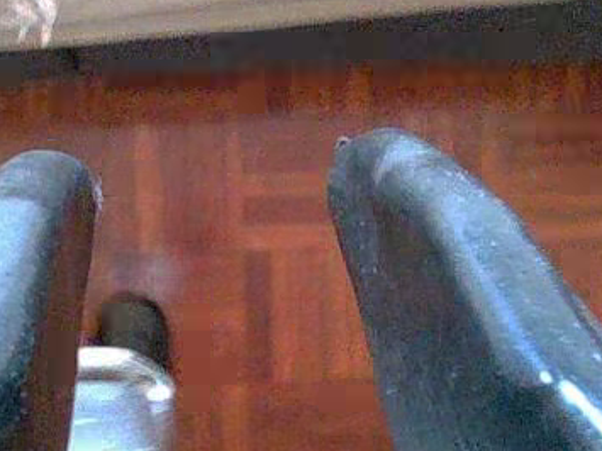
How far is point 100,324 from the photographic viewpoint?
62.7 cm

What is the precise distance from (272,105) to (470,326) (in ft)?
2.15

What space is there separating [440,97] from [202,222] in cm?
26.6

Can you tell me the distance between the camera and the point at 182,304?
2.214 ft

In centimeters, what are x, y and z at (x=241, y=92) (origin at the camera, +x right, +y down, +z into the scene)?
(-6.2, -13.4, 69.6)

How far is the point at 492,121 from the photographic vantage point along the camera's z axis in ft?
2.33

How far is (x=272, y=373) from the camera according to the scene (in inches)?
27.35

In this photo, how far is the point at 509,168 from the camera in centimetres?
71.3

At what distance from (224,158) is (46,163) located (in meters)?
0.62

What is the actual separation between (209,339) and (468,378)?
0.63 m

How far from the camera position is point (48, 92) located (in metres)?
0.65

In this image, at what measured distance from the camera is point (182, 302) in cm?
67.5

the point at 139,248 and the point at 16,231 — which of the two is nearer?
the point at 16,231

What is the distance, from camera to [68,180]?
0.08 m

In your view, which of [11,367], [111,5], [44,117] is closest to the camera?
[11,367]

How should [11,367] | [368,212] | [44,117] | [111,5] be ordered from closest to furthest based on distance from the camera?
[11,367], [368,212], [111,5], [44,117]

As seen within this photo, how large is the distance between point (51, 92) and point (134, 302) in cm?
22.2

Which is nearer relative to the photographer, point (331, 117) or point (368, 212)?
point (368, 212)

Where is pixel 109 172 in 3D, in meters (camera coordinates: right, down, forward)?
(-0.190, -0.053, 0.660)

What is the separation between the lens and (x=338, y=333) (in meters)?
0.71

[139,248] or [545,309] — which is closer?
[545,309]

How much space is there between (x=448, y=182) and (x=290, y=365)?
2.104 ft

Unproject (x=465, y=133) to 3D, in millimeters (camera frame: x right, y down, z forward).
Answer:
(159, -90, 706)
